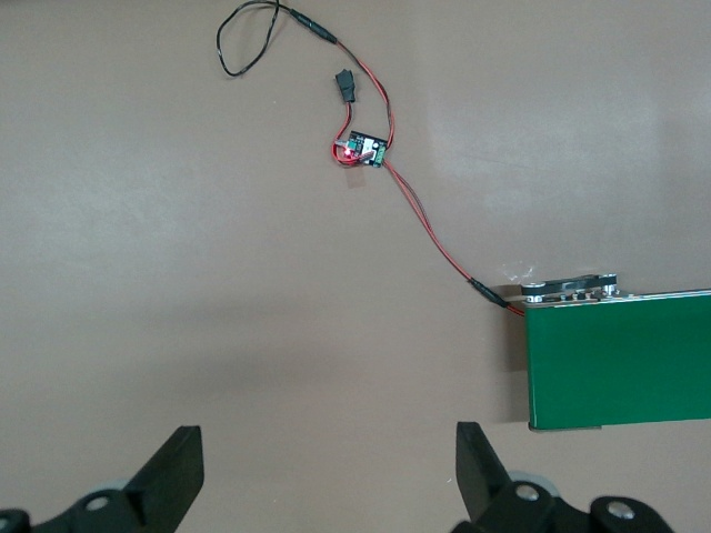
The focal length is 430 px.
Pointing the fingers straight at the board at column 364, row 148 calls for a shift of 17 mm to the right and 185 mm up.
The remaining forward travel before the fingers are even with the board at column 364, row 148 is 403 mm.
